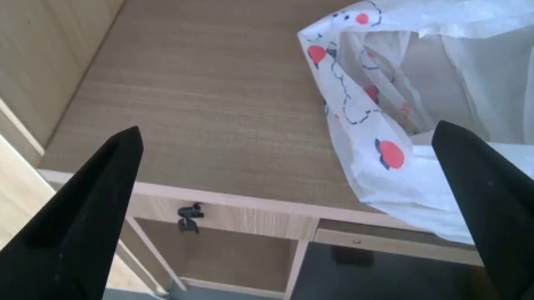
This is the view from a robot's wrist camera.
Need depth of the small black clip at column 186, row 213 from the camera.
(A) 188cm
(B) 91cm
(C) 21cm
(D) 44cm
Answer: (D) 44cm
